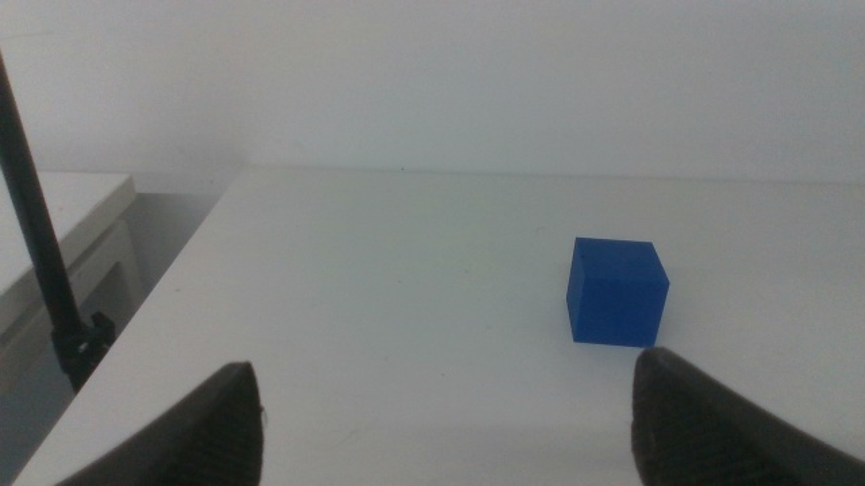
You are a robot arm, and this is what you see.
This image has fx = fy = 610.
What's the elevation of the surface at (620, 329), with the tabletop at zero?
Roughly 1.7 centimetres
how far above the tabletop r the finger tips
Roughly 16.5 centimetres
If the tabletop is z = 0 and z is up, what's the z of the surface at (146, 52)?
Roughly 11.5 centimetres
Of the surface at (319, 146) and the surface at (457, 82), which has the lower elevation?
The surface at (319, 146)
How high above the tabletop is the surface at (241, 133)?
Roughly 3.8 centimetres
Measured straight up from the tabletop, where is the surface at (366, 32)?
Roughly 13.9 centimetres
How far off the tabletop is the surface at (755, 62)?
Roughly 11.9 centimetres
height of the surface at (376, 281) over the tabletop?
Roughly 0.0 centimetres
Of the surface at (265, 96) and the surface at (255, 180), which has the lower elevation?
The surface at (255, 180)
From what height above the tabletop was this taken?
Roughly 25.1 centimetres
